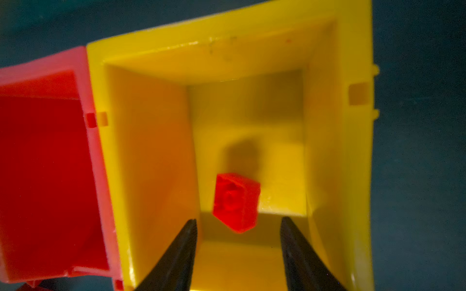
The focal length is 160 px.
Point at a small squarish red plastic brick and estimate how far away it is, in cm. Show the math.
Position in the image: (237, 201)
Edges: (214, 200), (257, 205)
Size in pixels = sqrt((257 - 214)**2 + (205 - 200)**2) = 43 px
True size ~ 3.4 cm
Distance from the camera = focal length * true size / size in pixels = 160 * 3.4 / 43 = 12.7 cm
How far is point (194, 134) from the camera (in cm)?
15.1
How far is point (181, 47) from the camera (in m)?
0.076
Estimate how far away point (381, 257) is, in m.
0.133
